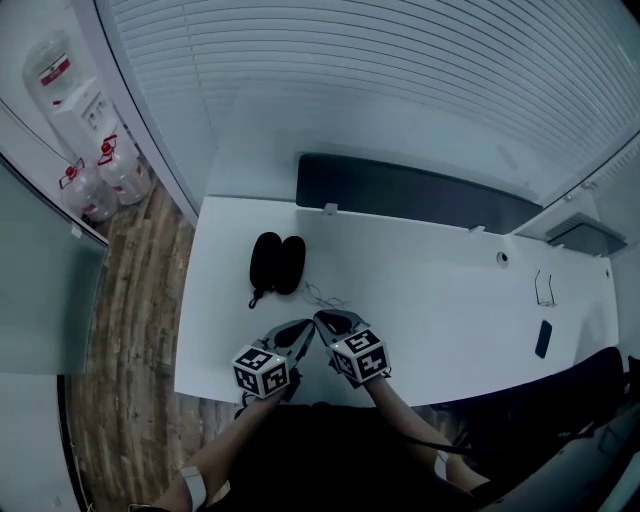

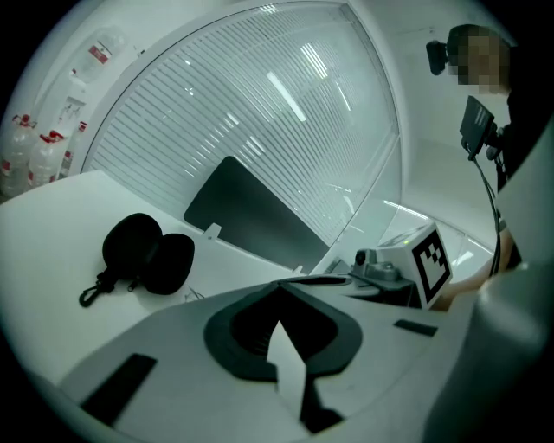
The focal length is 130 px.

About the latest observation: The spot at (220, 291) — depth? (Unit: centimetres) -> It's roughly 24.0 cm from the lens.
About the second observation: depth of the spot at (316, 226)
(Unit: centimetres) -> Somewhere near 70.9 cm.
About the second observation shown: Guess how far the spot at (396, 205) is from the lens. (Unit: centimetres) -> Estimated at 151.8 cm.
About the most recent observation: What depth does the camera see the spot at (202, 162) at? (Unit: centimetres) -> I'd say 33.0 cm.
